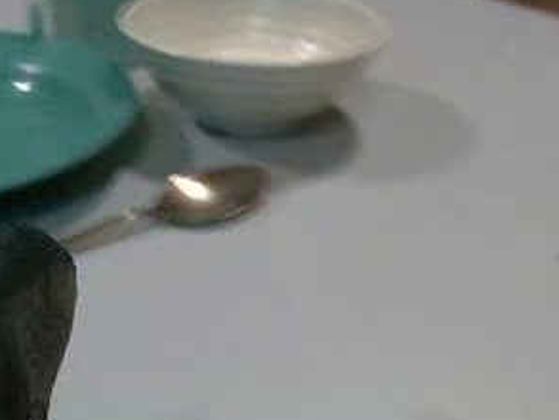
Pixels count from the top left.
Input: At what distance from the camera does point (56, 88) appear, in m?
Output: 0.466
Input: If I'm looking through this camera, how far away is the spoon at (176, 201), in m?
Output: 0.375
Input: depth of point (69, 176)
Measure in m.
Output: 0.410
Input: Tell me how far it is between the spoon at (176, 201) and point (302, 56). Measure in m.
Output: 0.172
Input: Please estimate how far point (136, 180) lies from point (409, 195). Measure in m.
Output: 0.145
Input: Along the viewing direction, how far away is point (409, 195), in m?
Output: 0.413
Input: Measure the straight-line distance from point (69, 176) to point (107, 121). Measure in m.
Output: 0.036
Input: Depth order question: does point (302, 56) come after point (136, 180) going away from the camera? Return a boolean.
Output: true
